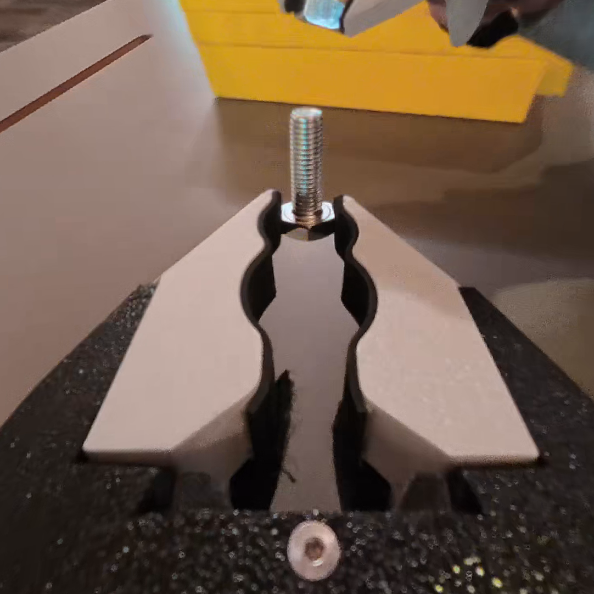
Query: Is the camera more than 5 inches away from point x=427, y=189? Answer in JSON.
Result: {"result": true}
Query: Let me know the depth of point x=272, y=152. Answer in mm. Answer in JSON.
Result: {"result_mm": 325}
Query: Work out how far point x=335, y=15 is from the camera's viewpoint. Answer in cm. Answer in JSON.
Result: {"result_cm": 10.5}
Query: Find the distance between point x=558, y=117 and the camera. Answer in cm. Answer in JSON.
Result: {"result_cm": 31.6}
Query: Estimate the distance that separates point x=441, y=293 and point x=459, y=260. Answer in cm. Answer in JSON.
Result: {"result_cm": 15.9}
